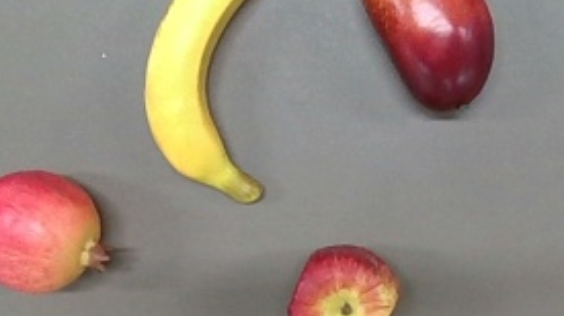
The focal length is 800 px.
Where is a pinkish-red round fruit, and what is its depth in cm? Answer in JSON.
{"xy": [33, 218], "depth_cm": 47.4}
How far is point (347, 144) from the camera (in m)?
0.522
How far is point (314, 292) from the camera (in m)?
0.480
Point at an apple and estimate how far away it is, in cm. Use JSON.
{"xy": [343, 298], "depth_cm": 48.1}
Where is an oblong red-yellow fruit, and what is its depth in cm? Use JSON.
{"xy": [425, 7], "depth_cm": 44.8}
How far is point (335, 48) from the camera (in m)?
0.508
